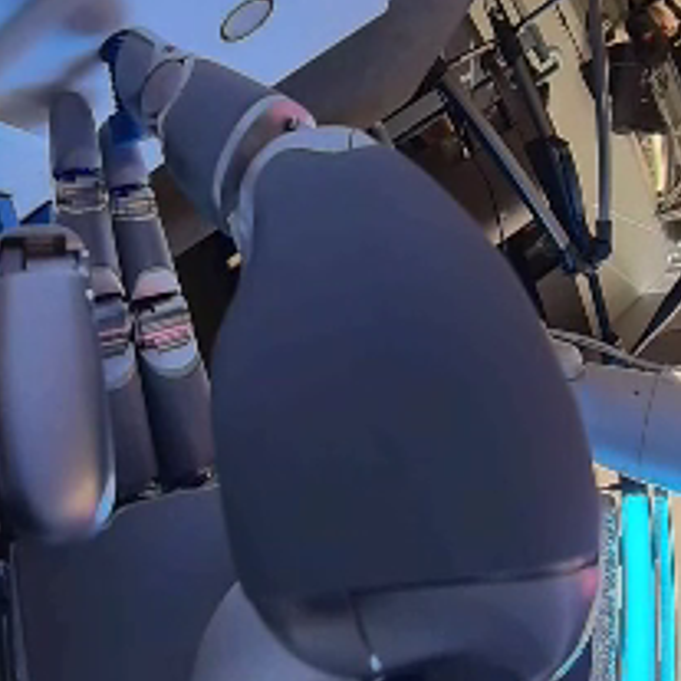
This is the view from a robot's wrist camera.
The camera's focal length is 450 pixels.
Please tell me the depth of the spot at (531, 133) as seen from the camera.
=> 70.5 cm
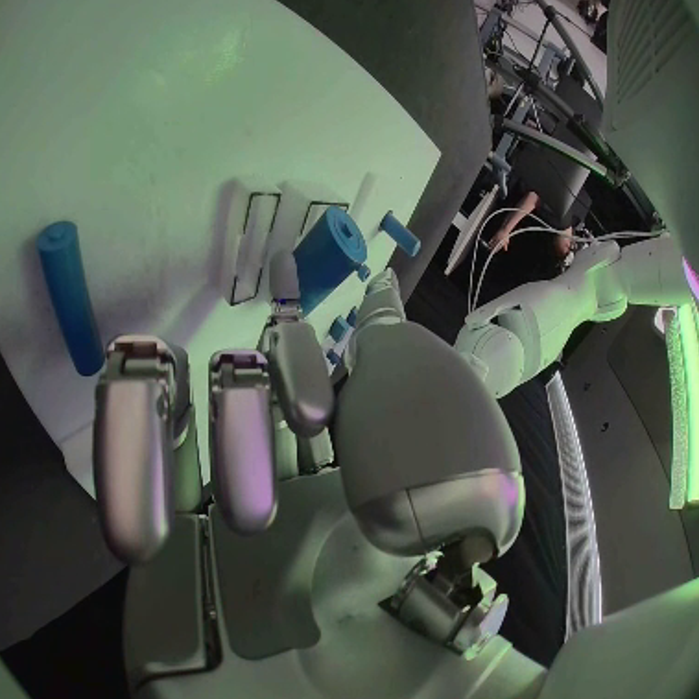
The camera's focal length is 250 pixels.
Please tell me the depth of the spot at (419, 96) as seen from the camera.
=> 16.0 cm
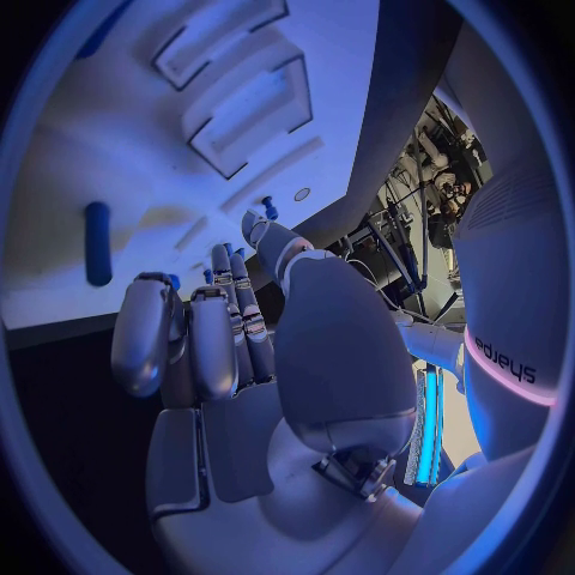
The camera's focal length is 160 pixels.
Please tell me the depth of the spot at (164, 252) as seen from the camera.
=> 15.0 cm
